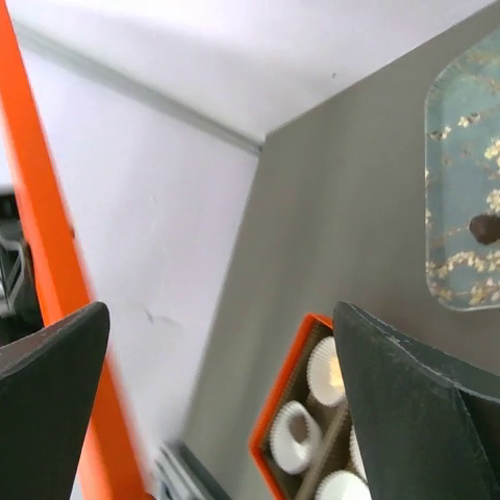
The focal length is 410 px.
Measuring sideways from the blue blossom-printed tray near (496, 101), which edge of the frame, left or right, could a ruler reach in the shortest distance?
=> Right
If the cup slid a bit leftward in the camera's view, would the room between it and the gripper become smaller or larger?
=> Smaller
